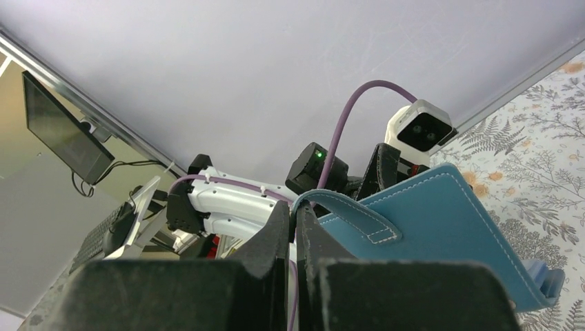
Operator: Which one's further back, the point at x=5, y=205 or the point at x=287, y=118?
Robot: The point at x=5, y=205.
Operator: Find the distance between the point at x=122, y=279 and the camera.
Robot: It's roughly 3.3 cm from the lens.
Operator: Distance of the point at x=287, y=118 relative to the point at x=239, y=15?
Robot: They're about 24.6 cm apart.
